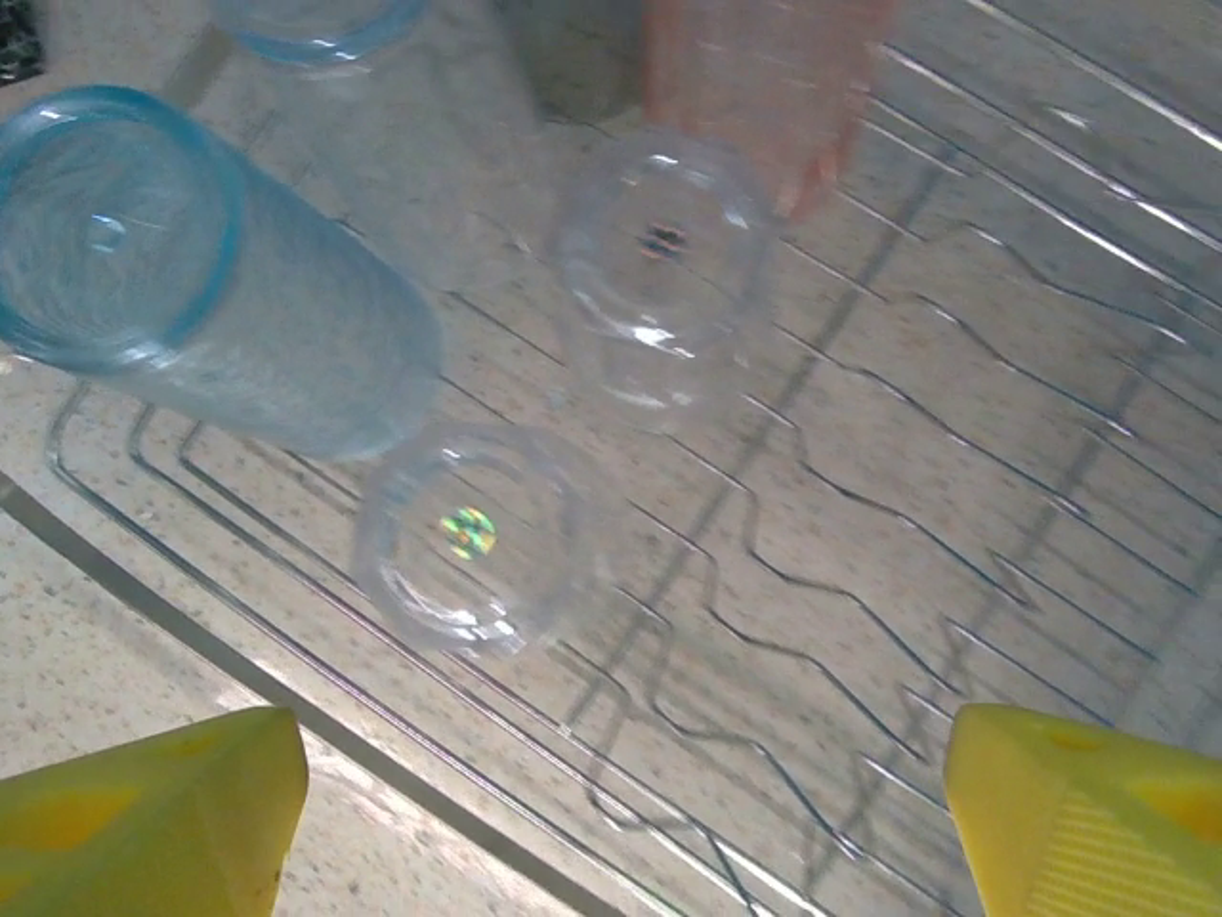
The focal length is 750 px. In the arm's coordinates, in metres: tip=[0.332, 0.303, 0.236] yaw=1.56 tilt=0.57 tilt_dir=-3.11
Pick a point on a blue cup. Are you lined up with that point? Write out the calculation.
Blue cup: at (191, 287)
Going straight down, the gripper lands at: (638, 609)
Offset right in the image ≈ -0.095 m
Offset up in the image ≈ 0.082 m
Image right, in the arm's axes = (cos(yaw), sin(yaw)) = (cos(1.56), sin(1.56)) = (0.011, 1.000)
Image up, in the arm's axes = (-sin(yaw), cos(yaw)) = (-1.000, 0.011)
Move = offset right * image right + offset up * image up = -0.095 * (0.011, 1.000) + 0.082 * (-1.000, 0.011) = (-0.083, -0.094) m
New position = tip + move = (0.332, 0.303) + (-0.083, -0.094) = (0.249, 0.209) m
Length of the move = sqrt((-0.083)^2 + (-0.094)^2) = 0.125 m
Lined up (within 0.02 m)? 0.125 >= 0.02, so no
